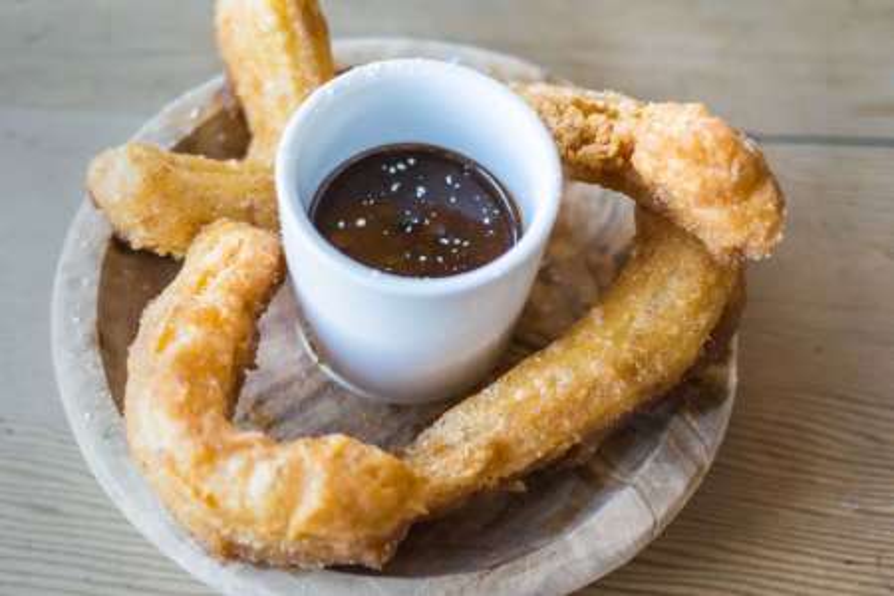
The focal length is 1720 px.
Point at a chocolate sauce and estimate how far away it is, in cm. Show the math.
Pixel: (416, 211)
Edges: (314, 201), (519, 223)
Span in the image = √((519 − 314)² + (223 − 201)²) = 206 px
Physical span ≈ 5.0 cm
Distance = focal length × physical span ÷ span in the image = 1720 × 5.0 ÷ 206 = 41.7 cm
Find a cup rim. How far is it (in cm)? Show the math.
Pixel: (396, 281)
Edges: (277, 163), (557, 211)
Span in the image = √((557 − 277)² + (211 − 163)²) = 284 px
Physical span ≈ 6.4 cm
Distance = focal length × physical span ÷ span in the image = 1720 × 6.4 ÷ 284 = 38.8 cm
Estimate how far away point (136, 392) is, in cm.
39.1
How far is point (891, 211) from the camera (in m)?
0.527
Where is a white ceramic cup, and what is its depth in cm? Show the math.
Pixel: (400, 306)
Edges: (404, 402), (424, 60)
Span in the image = √((424 − 404)² + (402 − 60)²) = 343 px
Physical span ≈ 8.2 cm
Distance = focal length × physical span ÷ span in the image = 1720 × 8.2 ÷ 343 = 41.1 cm
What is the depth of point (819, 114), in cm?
54.8
